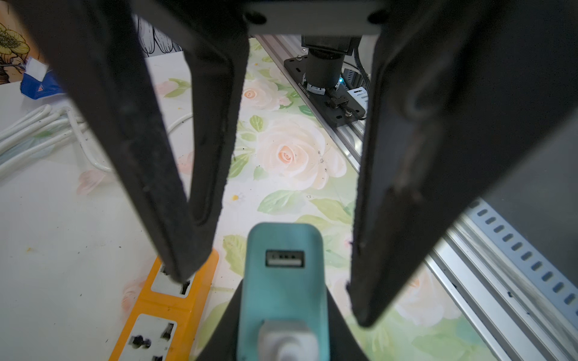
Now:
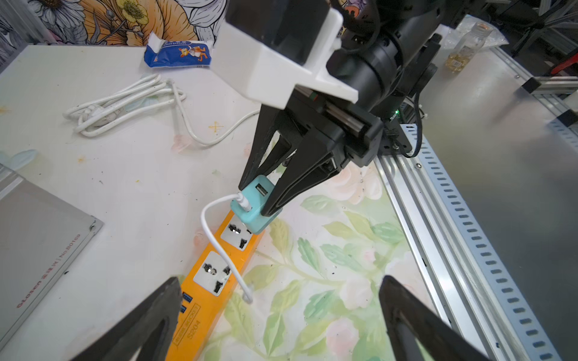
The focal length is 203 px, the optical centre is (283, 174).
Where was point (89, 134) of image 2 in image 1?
out of view
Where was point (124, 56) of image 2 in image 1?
[3, 95]
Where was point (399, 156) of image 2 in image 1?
[355, 123]
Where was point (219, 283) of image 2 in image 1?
[157, 359]
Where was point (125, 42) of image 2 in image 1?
[6, 81]
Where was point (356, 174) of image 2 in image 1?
[314, 155]
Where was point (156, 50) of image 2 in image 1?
[41, 78]
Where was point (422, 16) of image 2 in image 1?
moved
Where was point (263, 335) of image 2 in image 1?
out of view
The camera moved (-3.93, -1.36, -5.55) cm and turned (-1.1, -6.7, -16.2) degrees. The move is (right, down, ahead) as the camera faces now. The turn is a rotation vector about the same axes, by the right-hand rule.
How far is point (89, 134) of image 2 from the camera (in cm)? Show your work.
Match in image 1: out of view, so can't triangulate
Depth by eye ≈ 33.8 cm
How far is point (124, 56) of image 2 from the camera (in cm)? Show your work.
Match in image 1: (3, 95)
Lens distortion: small, but non-square pixels can throw off triangulation
Depth by eye ≈ 46.3 cm
